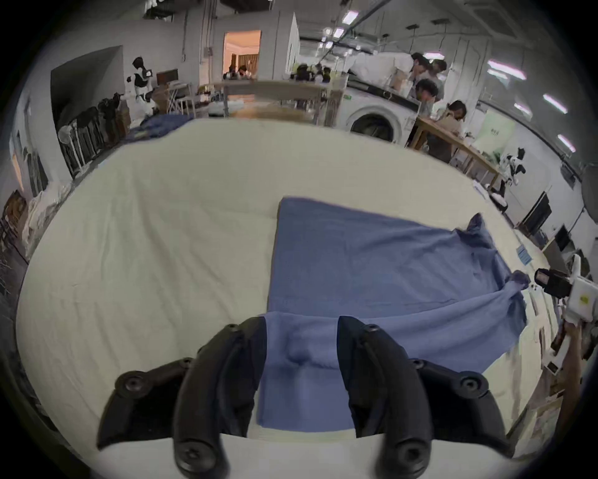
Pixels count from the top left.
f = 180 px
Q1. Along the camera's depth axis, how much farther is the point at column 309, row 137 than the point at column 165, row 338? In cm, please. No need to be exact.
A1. 41 cm

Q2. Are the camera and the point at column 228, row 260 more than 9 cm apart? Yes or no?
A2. Yes

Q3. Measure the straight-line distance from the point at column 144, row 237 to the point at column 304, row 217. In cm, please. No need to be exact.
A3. 25 cm

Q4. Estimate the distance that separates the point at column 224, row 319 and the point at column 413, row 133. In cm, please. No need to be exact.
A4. 166 cm

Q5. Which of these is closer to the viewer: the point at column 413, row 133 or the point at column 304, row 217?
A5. The point at column 304, row 217

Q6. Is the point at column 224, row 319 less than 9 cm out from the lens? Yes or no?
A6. No

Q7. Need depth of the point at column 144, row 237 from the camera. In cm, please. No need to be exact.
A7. 21 cm

